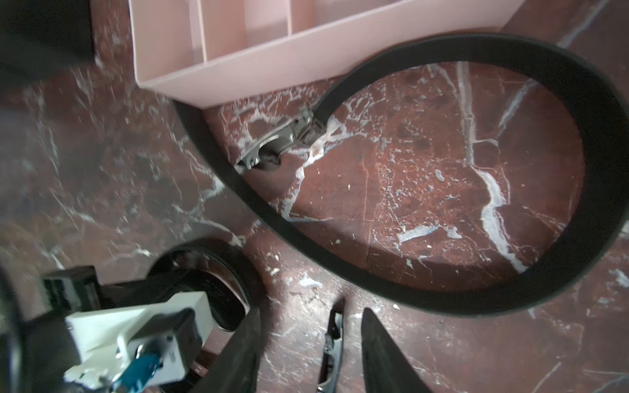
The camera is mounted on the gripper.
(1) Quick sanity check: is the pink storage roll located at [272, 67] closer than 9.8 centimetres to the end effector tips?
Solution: nope
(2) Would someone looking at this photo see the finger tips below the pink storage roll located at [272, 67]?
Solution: yep
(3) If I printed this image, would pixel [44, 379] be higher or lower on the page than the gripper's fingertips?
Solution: lower
